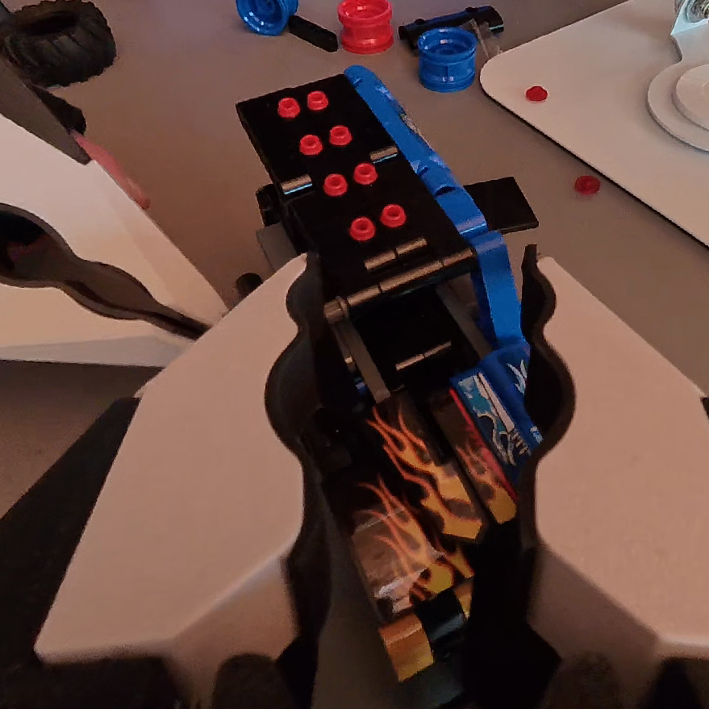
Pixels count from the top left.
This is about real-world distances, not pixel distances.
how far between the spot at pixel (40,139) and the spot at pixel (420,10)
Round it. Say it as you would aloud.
twenty-nine centimetres
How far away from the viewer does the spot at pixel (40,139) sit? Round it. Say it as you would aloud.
eighteen centimetres
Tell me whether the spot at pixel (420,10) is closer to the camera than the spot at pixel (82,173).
no
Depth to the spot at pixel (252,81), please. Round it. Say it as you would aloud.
thirty-six centimetres
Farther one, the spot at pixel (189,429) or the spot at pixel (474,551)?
the spot at pixel (474,551)
